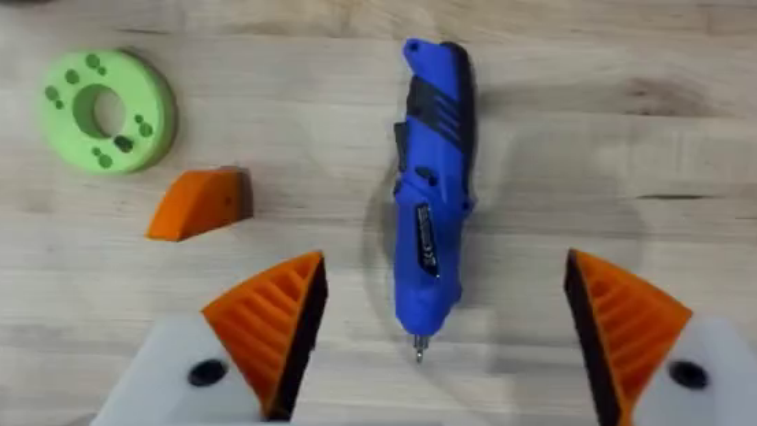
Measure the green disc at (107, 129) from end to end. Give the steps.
Actual span ≈ 8.5 cm
Endpoints: (107, 49), (107, 173)
Span in pixels = 173 - 49 = 124 px
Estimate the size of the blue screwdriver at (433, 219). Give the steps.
Actual span ≈ 19.9 cm
Endpoints: (431, 336), (437, 43)
Span in pixels = sqrt((437 - 431)^2 + (336 - 43)^2) = 293 px
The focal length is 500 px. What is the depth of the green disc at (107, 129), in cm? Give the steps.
Distance from the camera = focal length * actual span / span in pixels = 500 * 8.5 / 124 = 34.3 cm
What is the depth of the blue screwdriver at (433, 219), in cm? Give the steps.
Distance from the camera = focal length * actual span / span in pixels = 500 * 19.9 / 293 = 34.0 cm
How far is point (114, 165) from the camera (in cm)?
35.8
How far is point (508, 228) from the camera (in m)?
0.38
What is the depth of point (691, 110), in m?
0.36
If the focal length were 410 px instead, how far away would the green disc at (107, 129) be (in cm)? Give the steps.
Distance from the camera = focal length * actual span / span in pixels = 410 * 8.5 / 124 = 28.1 cm
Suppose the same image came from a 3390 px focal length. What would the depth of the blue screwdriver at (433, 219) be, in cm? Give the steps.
Distance from the camera = focal length * actual span / span in pixels = 3390 * 19.9 / 293 = 230.2 cm
